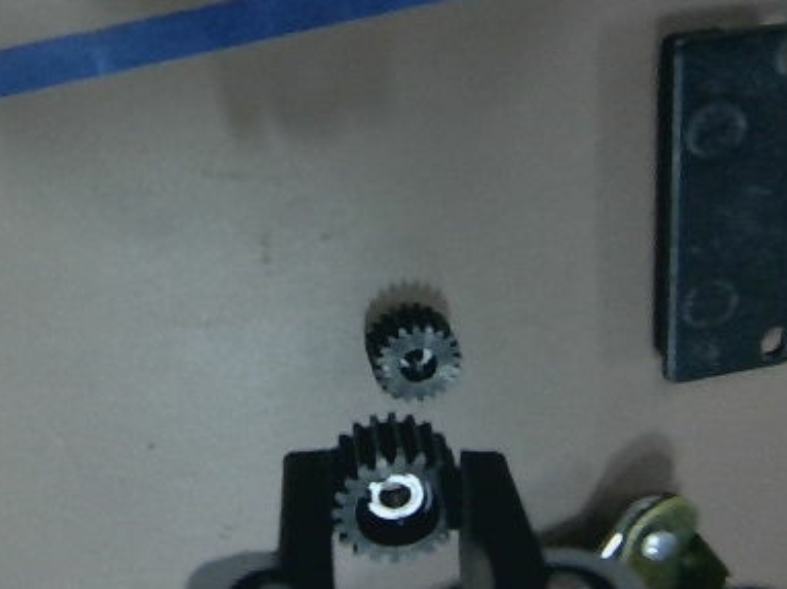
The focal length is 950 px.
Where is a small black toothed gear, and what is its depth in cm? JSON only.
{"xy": [389, 499], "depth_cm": 15.9}
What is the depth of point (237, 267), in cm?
22.1
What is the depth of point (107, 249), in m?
0.215
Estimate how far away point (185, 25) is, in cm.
20.0
